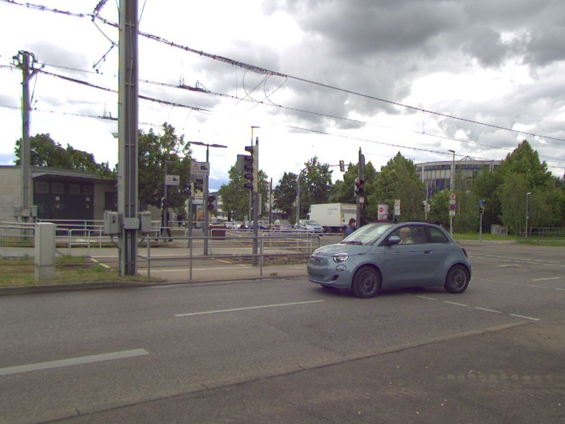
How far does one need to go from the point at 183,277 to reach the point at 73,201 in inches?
873

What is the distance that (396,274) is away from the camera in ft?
32.2

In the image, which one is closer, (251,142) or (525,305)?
(525,305)

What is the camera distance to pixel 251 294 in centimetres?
913

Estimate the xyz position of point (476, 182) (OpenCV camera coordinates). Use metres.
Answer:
(27.61, -4.01, 68.25)

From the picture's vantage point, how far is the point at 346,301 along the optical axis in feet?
28.4

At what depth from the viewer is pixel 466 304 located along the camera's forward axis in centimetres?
847

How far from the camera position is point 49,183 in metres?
28.0

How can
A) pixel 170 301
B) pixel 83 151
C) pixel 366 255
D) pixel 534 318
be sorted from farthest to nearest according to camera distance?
pixel 83 151
pixel 366 255
pixel 170 301
pixel 534 318

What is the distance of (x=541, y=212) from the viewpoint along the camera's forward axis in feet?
188

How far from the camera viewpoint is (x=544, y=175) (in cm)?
6470

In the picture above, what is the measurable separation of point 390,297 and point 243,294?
2818 millimetres

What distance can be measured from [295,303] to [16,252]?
35.6 ft

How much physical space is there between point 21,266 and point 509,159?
67.0 meters

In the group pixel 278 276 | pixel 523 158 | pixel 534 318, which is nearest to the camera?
pixel 534 318

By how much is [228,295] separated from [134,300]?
1.81 meters

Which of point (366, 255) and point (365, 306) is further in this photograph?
point (366, 255)

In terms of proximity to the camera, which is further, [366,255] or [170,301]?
[366,255]

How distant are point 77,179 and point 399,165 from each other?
43288 mm

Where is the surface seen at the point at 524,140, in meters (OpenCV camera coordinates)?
(34.03, -9.66, 67.57)

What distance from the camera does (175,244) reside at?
21.3 meters

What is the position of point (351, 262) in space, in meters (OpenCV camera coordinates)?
(1.41, 1.00, 9.74)

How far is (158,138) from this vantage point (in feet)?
109
